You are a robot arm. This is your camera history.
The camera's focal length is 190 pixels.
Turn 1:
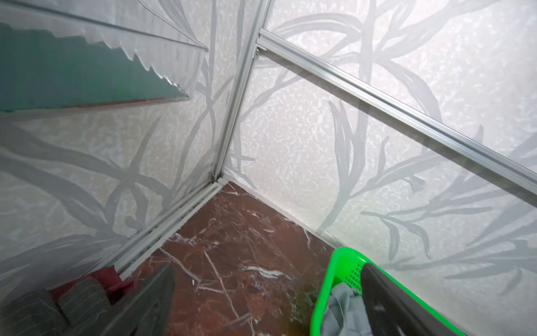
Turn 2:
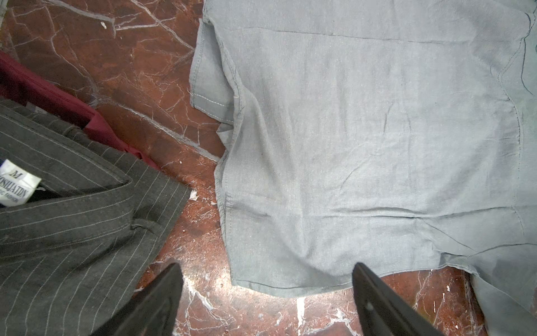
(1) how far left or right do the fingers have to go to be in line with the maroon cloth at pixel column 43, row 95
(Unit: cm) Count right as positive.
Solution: -20.8
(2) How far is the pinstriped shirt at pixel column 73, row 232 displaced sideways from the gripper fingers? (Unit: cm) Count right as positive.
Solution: -15.2
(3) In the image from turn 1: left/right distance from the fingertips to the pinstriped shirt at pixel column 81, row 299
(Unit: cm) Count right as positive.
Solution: -23.5
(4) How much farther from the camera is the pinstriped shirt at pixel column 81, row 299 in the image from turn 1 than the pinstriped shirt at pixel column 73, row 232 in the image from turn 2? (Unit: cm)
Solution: 9.0
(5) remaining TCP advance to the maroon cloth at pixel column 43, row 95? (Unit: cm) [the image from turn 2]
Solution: 12.8
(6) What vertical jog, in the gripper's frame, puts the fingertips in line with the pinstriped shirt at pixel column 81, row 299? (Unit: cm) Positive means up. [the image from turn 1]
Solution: -15.9
